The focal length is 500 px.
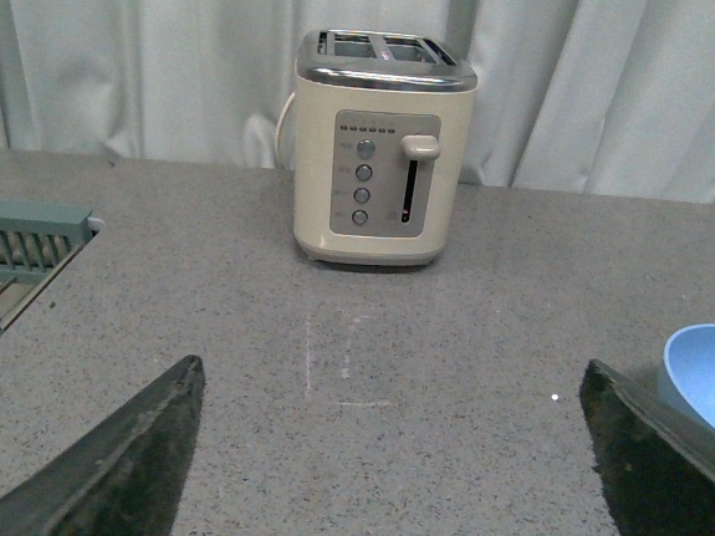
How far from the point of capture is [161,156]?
701 mm

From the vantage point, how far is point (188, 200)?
60.5 centimetres

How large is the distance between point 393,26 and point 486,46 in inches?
4.46

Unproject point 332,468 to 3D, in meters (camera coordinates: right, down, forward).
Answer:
(-0.015, 0.122, 0.297)

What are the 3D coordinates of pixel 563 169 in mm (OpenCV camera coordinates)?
(286, -136, 699)

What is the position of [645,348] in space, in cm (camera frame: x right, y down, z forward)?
(24.6, 6.9, 42.7)

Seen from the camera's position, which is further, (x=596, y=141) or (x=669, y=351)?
(x=596, y=141)

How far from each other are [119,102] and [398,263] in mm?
467

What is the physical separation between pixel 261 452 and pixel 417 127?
0.274 metres

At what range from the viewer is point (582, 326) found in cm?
44.8

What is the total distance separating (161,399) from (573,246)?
1.887 feet

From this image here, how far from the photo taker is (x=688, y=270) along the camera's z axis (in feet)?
1.821

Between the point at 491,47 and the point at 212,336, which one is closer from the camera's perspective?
the point at 212,336

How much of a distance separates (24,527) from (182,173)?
671mm

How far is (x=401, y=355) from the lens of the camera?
39.3 cm

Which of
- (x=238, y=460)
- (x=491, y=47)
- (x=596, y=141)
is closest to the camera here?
(x=238, y=460)

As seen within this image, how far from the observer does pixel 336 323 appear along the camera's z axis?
0.420m

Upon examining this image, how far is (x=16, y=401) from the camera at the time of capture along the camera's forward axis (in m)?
0.321

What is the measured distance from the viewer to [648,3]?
58.9 cm

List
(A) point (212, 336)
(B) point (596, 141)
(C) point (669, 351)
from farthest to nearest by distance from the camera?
(B) point (596, 141), (A) point (212, 336), (C) point (669, 351)

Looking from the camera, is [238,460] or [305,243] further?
[305,243]

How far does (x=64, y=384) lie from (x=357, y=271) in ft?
0.885

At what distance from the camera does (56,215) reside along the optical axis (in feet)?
1.786
